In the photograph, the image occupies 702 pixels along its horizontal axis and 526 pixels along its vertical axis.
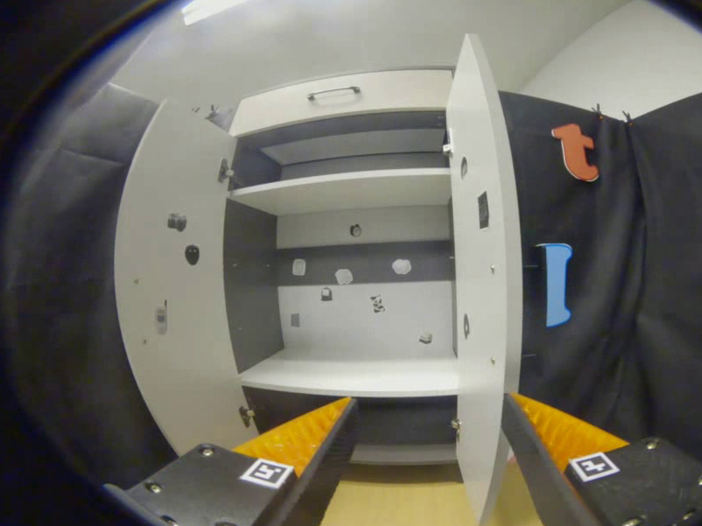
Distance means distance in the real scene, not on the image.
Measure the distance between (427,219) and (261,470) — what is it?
0.71 m

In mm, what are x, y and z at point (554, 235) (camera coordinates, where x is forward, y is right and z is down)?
(714, 631, -114)

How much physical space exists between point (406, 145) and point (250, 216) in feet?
1.43

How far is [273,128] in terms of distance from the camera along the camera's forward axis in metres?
0.54

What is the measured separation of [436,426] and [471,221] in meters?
0.61

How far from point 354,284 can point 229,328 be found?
352mm

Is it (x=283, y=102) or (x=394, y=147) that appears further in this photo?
(x=394, y=147)

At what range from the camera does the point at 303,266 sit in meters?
0.78

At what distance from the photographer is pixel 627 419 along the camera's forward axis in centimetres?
52.4

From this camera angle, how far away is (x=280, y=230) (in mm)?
792

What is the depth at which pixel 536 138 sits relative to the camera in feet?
2.35

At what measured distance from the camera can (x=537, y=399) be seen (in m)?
0.72

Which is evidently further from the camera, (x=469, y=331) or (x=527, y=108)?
(x=527, y=108)

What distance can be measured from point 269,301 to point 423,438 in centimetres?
57.4

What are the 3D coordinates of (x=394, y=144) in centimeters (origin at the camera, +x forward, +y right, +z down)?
(66.0, 9.4, -34.7)

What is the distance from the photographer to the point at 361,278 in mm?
745

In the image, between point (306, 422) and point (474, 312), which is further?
point (474, 312)

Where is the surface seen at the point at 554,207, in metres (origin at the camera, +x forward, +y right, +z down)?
(0.712, 0.633, -0.222)

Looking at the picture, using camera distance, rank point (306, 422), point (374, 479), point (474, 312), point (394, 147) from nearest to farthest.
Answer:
1. point (306, 422)
2. point (474, 312)
3. point (374, 479)
4. point (394, 147)

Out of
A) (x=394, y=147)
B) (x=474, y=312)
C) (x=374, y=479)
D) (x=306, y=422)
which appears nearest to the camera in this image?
(x=306, y=422)

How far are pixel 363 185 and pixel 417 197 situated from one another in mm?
150

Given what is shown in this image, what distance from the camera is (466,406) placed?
34.2 centimetres

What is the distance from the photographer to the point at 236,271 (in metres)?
0.59
